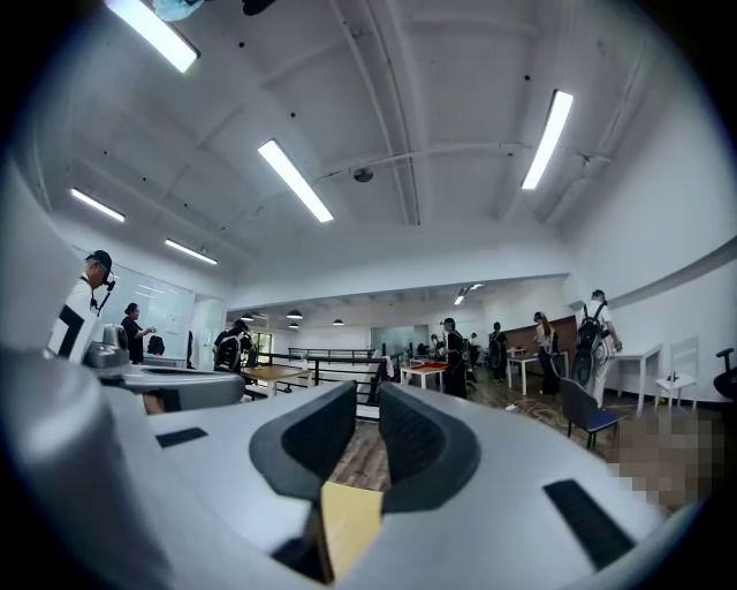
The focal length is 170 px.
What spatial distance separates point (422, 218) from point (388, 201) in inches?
28.26

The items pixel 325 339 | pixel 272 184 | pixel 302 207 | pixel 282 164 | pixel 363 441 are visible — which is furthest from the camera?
pixel 325 339

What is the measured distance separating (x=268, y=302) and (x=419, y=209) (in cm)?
395.0

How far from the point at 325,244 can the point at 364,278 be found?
4.400ft

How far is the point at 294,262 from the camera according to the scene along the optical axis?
13.136 ft

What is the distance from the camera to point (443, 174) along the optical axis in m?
2.230

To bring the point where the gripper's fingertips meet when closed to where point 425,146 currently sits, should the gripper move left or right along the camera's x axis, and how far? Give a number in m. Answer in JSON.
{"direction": "right", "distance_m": 0.686}

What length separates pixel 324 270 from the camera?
11.995ft

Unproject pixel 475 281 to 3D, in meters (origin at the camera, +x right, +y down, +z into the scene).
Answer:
(1.756, -0.237, 2.667)

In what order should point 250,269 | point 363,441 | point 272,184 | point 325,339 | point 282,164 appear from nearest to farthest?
point 282,164
point 363,441
point 272,184
point 250,269
point 325,339

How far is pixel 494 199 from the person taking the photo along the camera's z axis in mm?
2556

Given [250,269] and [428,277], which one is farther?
[250,269]

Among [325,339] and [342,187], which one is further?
[325,339]

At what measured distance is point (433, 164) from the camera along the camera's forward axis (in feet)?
6.825

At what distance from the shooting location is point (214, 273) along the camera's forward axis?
425.7 centimetres

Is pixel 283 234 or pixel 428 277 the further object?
pixel 283 234

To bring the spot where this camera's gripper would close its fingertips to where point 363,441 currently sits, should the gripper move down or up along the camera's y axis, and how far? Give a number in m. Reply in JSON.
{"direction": "down", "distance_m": 1.819}

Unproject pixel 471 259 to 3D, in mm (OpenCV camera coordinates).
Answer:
(1765, -630, 2764)

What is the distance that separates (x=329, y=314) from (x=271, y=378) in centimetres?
372.4

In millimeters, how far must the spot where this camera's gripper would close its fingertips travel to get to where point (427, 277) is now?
3022

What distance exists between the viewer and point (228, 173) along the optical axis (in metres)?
2.017

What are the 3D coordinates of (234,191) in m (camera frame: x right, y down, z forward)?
(-2.476, -1.893, 2.407)

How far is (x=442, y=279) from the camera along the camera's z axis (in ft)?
9.303

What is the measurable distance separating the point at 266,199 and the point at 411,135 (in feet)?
8.737

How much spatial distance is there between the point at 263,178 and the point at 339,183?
1.276 meters

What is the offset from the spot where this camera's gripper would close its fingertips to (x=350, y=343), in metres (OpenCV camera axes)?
(-0.603, 1.426, 5.108)

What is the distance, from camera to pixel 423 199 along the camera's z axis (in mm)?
2609
